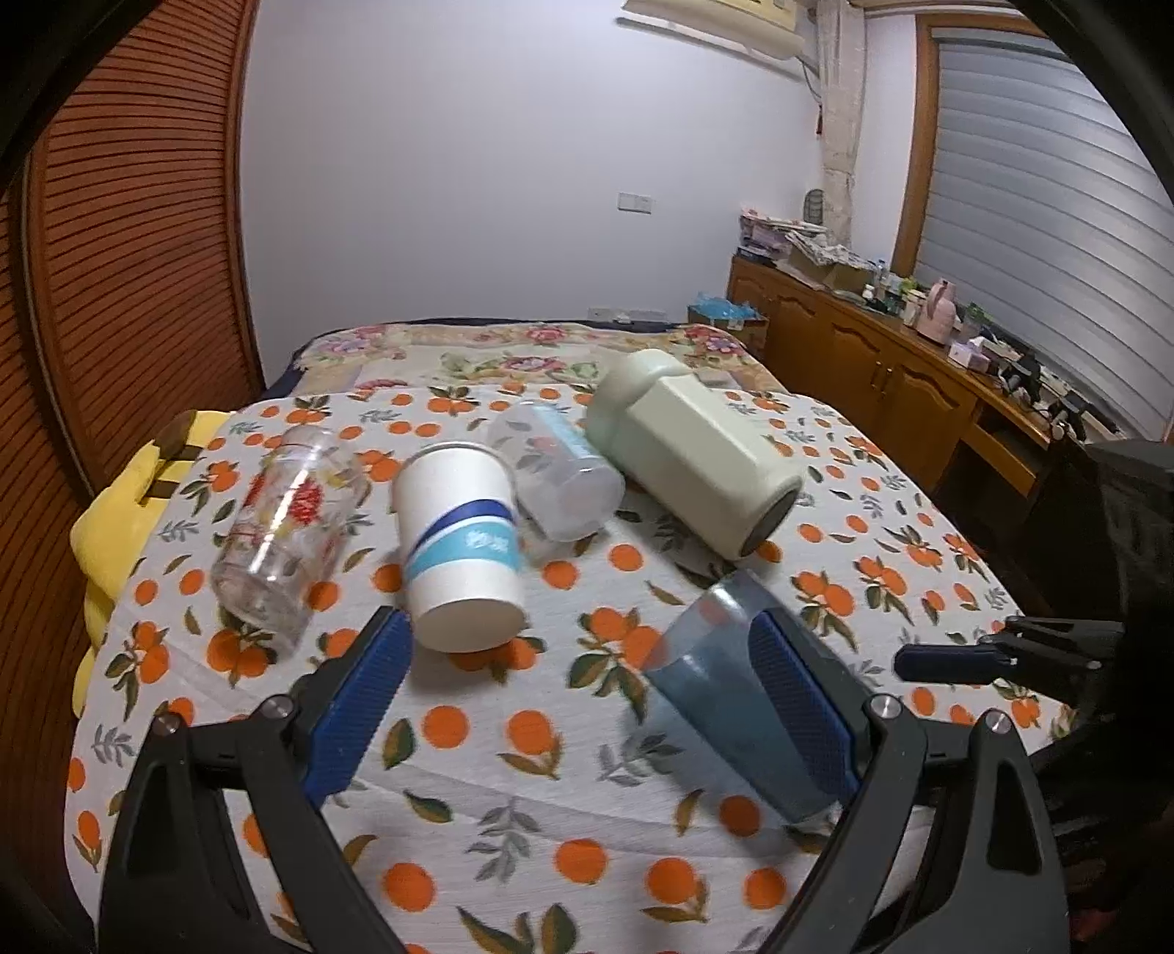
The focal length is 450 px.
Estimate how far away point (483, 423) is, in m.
0.371
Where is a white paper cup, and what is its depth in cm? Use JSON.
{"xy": [454, 492], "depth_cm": 20.3}
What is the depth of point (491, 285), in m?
1.992
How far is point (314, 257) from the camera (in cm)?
164.8
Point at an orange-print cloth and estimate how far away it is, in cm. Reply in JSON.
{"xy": [527, 787], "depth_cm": 15.4}
